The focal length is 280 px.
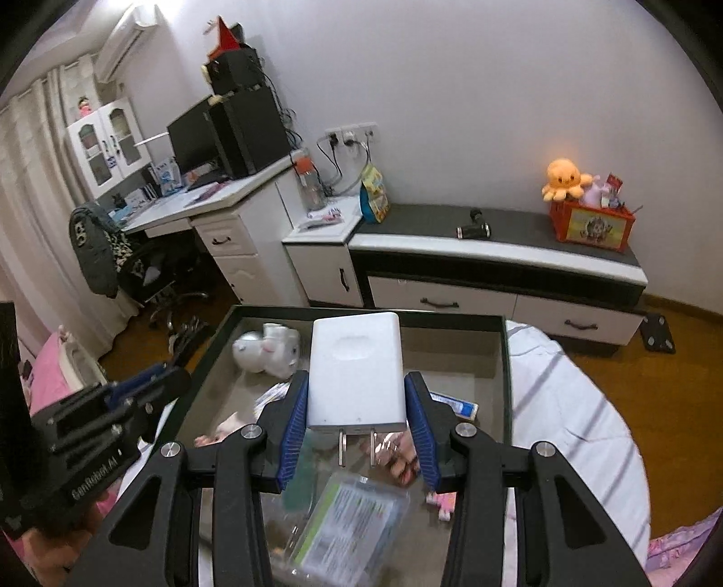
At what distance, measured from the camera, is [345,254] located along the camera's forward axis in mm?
1048

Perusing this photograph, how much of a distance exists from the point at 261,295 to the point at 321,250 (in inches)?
14.20

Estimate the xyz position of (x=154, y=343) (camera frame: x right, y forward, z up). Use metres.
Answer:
(-1.381, 1.540, -0.231)

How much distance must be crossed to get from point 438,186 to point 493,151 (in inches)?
11.60

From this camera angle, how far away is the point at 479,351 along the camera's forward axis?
228mm

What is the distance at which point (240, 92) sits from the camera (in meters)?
0.772

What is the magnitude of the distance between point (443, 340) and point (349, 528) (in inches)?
6.69

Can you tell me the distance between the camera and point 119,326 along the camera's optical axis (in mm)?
1742

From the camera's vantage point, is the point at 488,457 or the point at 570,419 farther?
the point at 570,419

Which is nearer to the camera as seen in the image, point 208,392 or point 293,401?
point 293,401

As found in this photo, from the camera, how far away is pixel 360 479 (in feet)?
0.522

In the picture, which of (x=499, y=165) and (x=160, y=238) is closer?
(x=499, y=165)

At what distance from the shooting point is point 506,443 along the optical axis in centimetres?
14.4

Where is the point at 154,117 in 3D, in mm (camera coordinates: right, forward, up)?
(-1431, 1217, 1369)

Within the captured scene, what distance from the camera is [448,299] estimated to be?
1005mm

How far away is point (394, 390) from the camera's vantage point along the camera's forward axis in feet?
0.332

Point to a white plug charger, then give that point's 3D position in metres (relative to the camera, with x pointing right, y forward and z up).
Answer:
(355, 373), at (0.000, 0.107, -0.025)

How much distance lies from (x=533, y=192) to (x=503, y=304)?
49.8 centimetres
